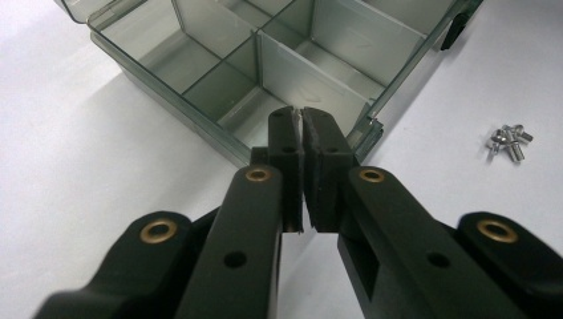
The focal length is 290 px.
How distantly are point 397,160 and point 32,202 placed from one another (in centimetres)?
18.6

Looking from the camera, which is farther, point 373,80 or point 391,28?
point 373,80

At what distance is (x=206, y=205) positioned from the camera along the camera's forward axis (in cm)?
14.2

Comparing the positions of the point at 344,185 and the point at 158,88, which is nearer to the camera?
the point at 344,185

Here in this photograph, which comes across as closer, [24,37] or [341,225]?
[341,225]

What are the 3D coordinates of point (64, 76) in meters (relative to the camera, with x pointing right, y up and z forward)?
(-0.129, 0.050, 0.170)

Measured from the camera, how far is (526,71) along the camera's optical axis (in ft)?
0.601

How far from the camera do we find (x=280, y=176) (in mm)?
72

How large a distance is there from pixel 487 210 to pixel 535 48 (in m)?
0.128

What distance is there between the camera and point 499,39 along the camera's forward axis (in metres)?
0.194

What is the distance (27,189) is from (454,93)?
24.0cm

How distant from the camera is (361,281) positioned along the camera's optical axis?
6.7cm

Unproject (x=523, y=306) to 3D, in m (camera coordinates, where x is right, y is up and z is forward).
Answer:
(0.040, -0.024, 0.047)

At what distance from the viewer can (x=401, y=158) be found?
0.155 m

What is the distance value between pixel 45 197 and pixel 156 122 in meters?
0.064

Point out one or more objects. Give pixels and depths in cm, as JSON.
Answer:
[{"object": "box wall", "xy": [199, 116], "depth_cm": 11.6}, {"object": "screws", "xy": [507, 140], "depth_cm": 15.8}]

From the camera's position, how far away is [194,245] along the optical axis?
0.198ft

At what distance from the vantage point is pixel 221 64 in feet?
0.417
